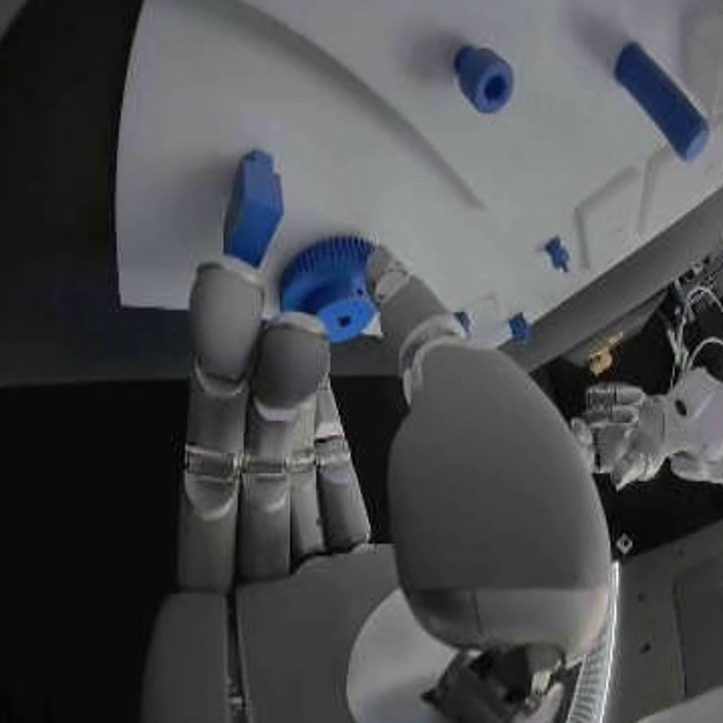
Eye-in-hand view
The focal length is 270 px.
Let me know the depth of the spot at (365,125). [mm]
83 millimetres
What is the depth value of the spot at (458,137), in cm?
8.2 centimetres
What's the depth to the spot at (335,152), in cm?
8.9 centimetres
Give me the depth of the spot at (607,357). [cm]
134.6 centimetres
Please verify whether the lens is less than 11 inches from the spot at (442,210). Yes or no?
yes
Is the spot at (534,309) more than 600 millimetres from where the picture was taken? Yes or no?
no
